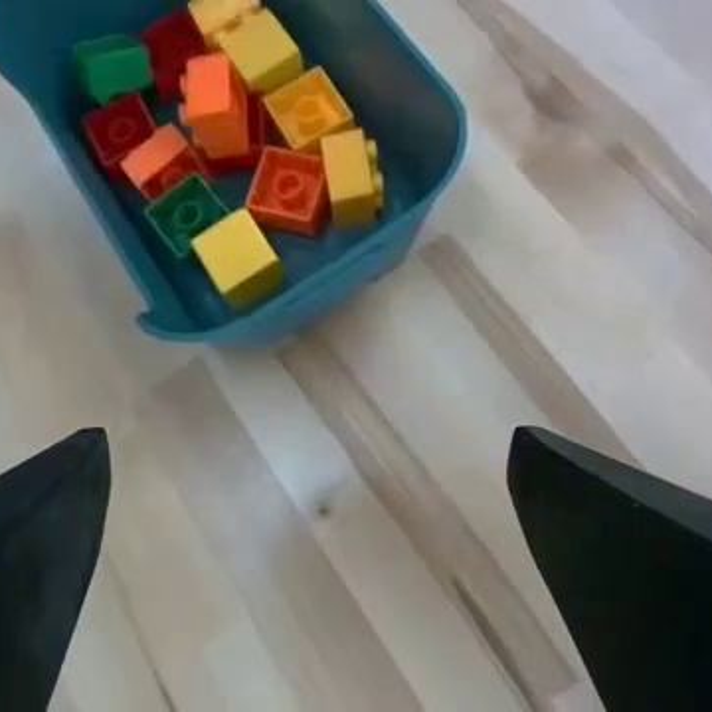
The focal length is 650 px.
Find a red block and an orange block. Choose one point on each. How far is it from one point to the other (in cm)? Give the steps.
Red block: at (287, 200), depth ≈ 29.9 cm
Orange block: at (216, 99), depth ≈ 27.9 cm
Gap in the image plane ≈ 5.0 cm
Depth gap = 29.9 - 27.9 = 2.0 cm
Total distance = √(gap in the image plane² + depth gap²) = √(5.0² + 2.0²) = 5.4 cm
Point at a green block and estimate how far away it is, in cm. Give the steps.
Pixel: (190, 208)
Edges: (161, 236), (214, 194)
Apparent span = √((214 - 161)² + (236 - 194)²) = 68 px
Physical span ≈ 3.3 cm
Depth = focal length · physical span / apparent span = 650 · 3.3 / 68 = 31.5 cm
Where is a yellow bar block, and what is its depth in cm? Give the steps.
Pixel: (238, 258)
Edges: (212, 278), (268, 243)
Apparent span = √((268 - 212)² + (278 - 243)²) = 66 px
Physical span ≈ 2.9 cm
Depth = focal length · physical span / apparent span = 650 · 2.9 / 66 = 28.6 cm
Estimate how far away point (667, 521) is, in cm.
7.2
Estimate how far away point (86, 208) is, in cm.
34.7
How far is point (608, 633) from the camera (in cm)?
8.3
